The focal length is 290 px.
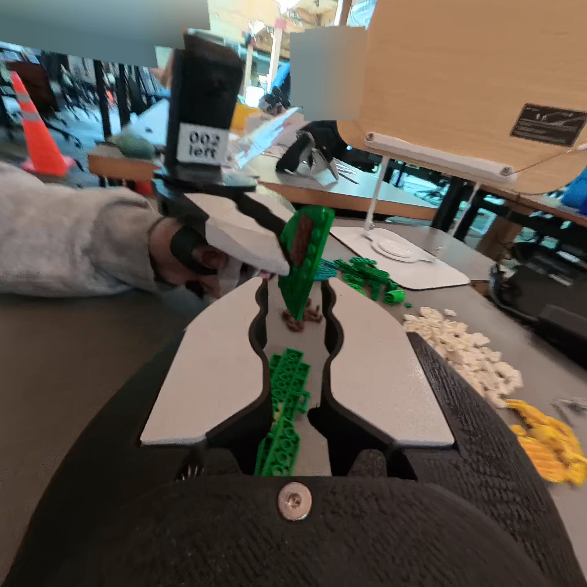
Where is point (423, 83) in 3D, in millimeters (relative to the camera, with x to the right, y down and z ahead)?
(186, -300, 418)

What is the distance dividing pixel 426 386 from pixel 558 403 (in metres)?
0.294

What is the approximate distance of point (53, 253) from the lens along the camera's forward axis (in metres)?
0.240

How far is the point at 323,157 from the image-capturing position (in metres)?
0.716

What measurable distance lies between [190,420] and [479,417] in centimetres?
6.8

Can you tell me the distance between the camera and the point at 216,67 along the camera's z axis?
0.641 ft

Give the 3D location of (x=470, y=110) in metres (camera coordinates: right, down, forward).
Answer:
(0.241, -0.248, 0.396)

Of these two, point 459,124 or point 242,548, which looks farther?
point 459,124

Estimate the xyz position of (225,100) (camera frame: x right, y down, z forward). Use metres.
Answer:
(-0.049, -0.139, 0.214)

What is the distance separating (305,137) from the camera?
2.286ft

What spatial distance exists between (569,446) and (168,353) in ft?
0.978

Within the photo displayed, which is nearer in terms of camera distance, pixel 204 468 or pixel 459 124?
pixel 204 468

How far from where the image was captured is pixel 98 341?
8.78 inches

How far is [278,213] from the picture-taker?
0.185 m

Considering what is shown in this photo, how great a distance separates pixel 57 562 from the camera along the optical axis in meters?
0.046

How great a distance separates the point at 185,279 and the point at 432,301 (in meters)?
0.317

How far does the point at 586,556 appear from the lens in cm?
16.2

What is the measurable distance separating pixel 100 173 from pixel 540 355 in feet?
2.237

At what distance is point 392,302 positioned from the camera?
1.172 ft

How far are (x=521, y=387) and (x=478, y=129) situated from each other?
335mm
